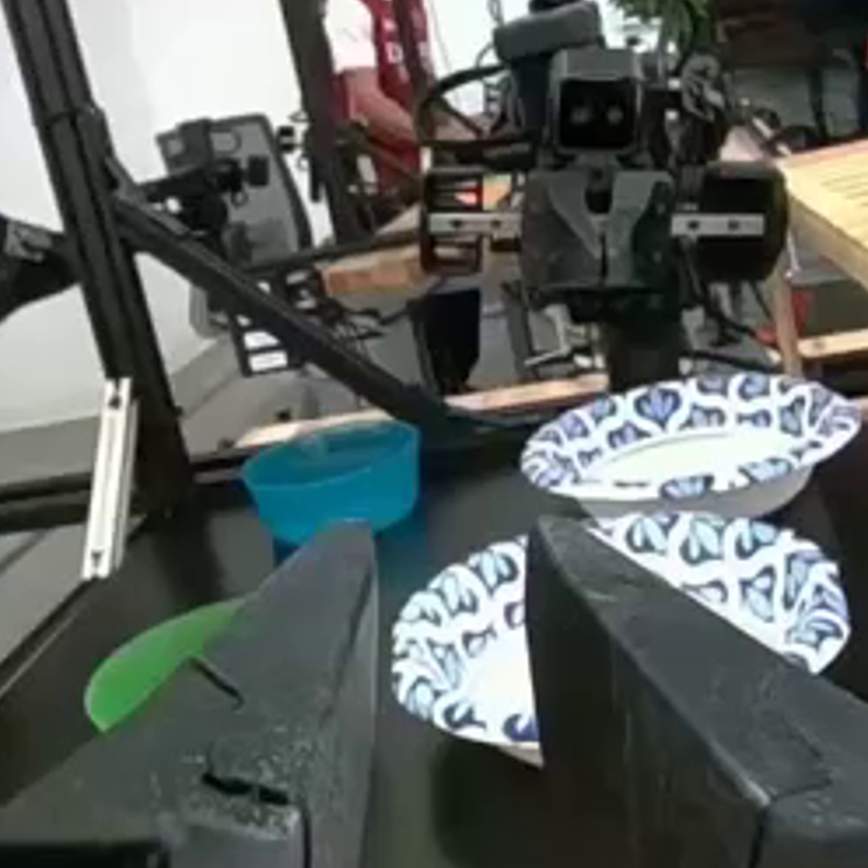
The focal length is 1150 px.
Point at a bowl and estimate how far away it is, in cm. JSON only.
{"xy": [337, 477], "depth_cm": 72.1}
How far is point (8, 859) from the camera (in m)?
0.04
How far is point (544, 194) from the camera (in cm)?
57.2
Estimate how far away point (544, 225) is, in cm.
57.3
